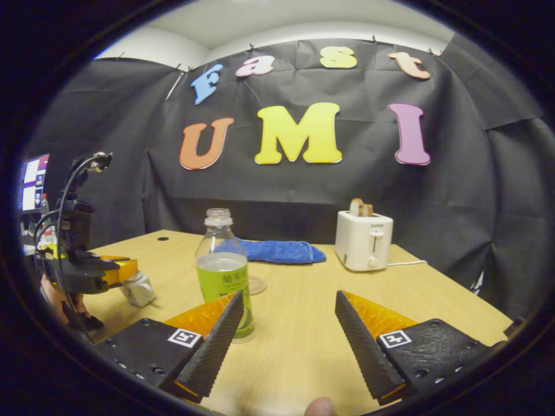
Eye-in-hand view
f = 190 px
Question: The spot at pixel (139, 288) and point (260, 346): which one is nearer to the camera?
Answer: Point (260, 346).

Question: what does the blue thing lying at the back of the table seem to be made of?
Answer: It looks like soft fabric, like a towel.

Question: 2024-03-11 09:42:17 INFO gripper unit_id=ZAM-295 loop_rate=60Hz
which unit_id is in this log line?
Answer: unit_id is ZAM-295

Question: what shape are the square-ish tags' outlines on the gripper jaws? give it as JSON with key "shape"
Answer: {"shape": "square"}

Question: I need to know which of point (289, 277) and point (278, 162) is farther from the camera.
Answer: Point (278, 162).

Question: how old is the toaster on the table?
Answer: Can't tell the toaster's age from a photo.

